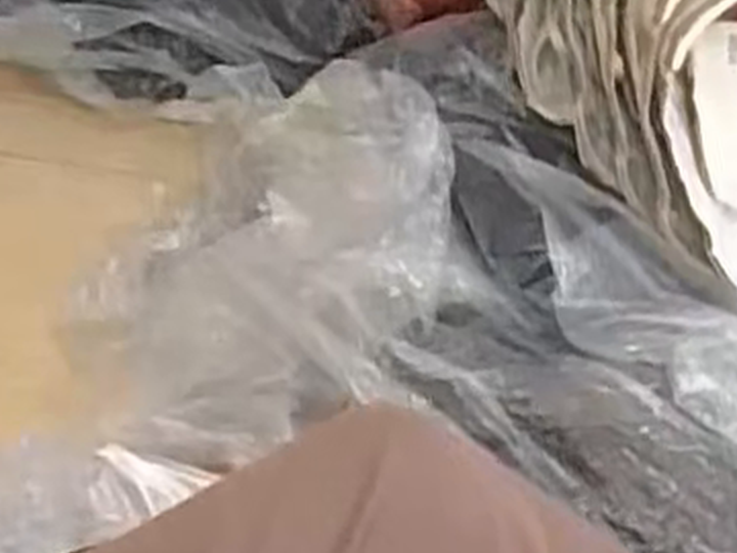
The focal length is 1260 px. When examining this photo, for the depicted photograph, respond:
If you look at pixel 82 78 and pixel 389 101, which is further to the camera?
pixel 82 78

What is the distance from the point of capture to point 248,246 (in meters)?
0.832

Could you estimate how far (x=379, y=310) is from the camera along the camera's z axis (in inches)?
33.41

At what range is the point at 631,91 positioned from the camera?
32.45 inches

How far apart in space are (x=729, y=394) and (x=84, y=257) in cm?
56.9

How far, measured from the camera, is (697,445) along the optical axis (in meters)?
0.739

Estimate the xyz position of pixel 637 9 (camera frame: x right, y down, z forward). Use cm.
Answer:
(17.8, -17.7, 81.9)

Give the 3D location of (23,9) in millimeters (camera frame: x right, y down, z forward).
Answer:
(-310, -241, 1139)

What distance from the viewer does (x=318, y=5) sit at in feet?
3.641

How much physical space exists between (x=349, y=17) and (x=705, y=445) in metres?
0.541

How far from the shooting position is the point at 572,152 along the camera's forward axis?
0.904 metres

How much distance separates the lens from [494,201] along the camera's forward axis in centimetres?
86.8

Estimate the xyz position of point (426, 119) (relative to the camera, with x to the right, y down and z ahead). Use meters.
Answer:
(0.037, -0.100, 0.796)

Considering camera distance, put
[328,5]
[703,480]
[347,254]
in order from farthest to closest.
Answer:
[328,5] > [347,254] > [703,480]

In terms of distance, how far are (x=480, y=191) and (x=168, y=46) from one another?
0.382 metres

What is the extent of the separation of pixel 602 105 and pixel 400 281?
0.193 metres

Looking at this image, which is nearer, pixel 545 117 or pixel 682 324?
pixel 682 324

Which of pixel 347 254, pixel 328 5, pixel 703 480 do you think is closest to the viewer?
pixel 703 480

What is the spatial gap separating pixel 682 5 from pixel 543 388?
0.257 meters

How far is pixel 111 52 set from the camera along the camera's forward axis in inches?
44.24

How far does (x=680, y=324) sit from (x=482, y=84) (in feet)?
0.777

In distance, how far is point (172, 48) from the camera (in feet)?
3.675

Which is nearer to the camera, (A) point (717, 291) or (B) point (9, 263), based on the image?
(A) point (717, 291)
